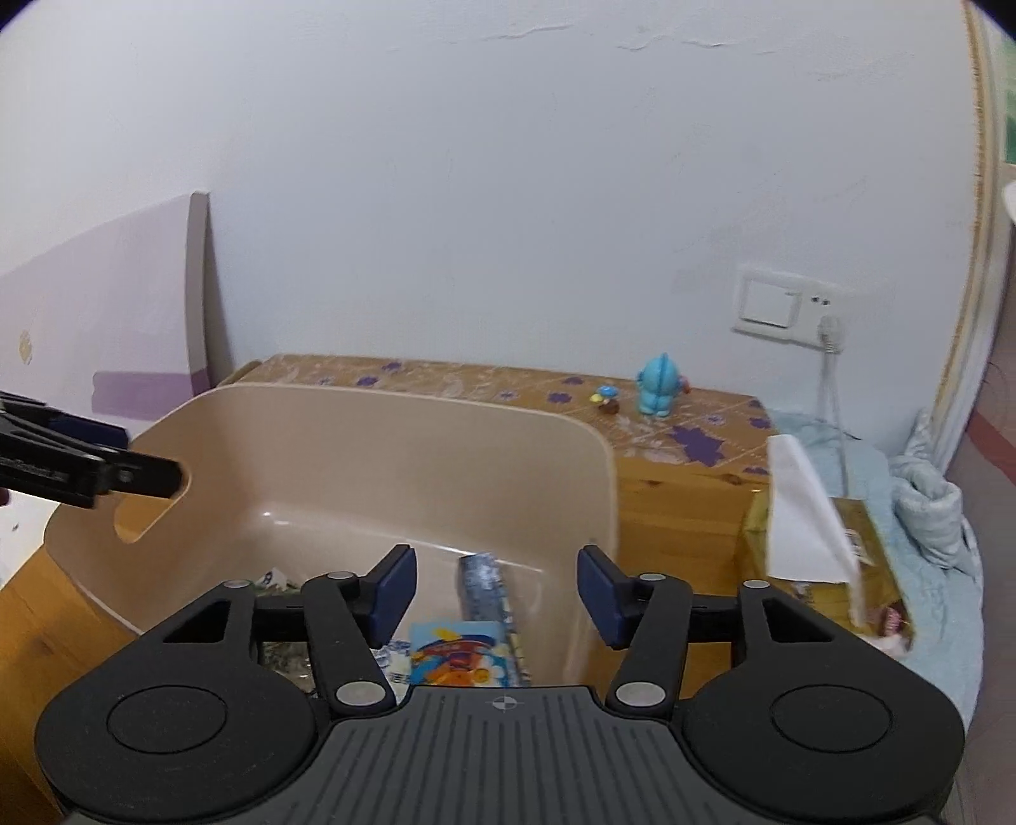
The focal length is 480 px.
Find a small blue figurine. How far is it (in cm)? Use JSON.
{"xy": [661, 382], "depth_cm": 50.5}
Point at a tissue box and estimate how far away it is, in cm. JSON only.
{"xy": [887, 614], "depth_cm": 19.9}
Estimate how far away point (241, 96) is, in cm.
48.4
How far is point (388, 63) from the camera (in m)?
0.449
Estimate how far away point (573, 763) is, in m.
0.045
